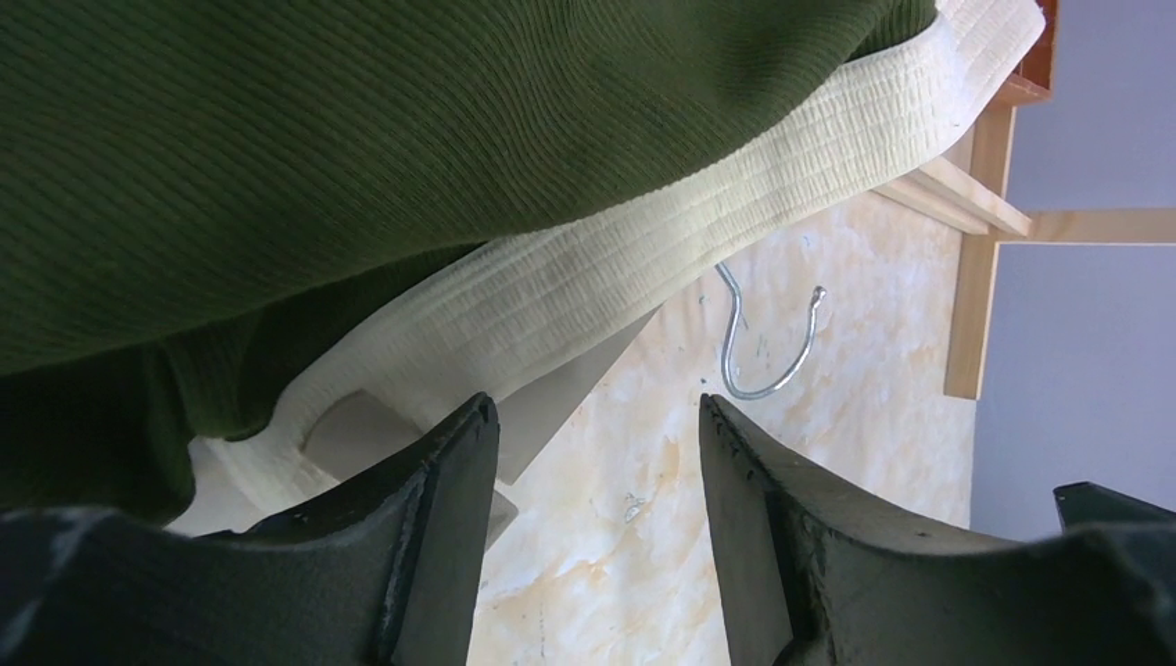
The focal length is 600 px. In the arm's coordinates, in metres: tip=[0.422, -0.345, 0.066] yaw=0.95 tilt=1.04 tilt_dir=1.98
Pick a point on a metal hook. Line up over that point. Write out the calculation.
Metal hook: at (770, 389)
Where the gripper would land: (541, 399)
Error right in the picture ≈ 0.163 m
Error up in the picture ≈ -0.014 m
Picture right, in the arm's axes = (cos(yaw), sin(yaw)) = (cos(0.95), sin(0.95)) = (0.582, 0.813)
Picture up, in the arm's axes = (-sin(yaw), cos(yaw)) = (-0.813, 0.582)
Move = error right · picture right + error up · picture up = 0.163 · (0.582, 0.813) + (-0.014) · (-0.813, 0.582) = (0.106, 0.124) m
New position = tip + move = (0.422, -0.345) + (0.106, 0.124) = (0.528, -0.221) m
Distance to move = √(0.106² + 0.124²) = 0.163 m
Lined up before moving (within 0.02 m)? 0.163 ≥ 0.02, so no
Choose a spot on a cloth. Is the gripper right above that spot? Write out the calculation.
Cloth: at (271, 153)
Where the gripper would land: (541, 399)
Error right in the picture ≈ -0.078 m
Error up in the picture ≈ 0.047 m
Picture right, in the arm's axes = (cos(yaw), sin(yaw)) = (cos(0.95), sin(0.95)) = (0.582, 0.813)
Picture up, in the arm's axes = (-sin(yaw), cos(yaw)) = (-0.813, 0.582)
Move = error right · picture right + error up · picture up = -0.078 · (0.582, 0.813) + 0.047 · (-0.813, 0.582) = (-0.084, -0.036) m
New position = tip + move = (0.422, -0.345) + (-0.084, -0.036) = (0.338, -0.381) m
Distance to move = √((-0.084)² + (-0.036)²) = 0.091 m
Lined up (within 0.02 m)? 0.091 ≥ 0.02, so no
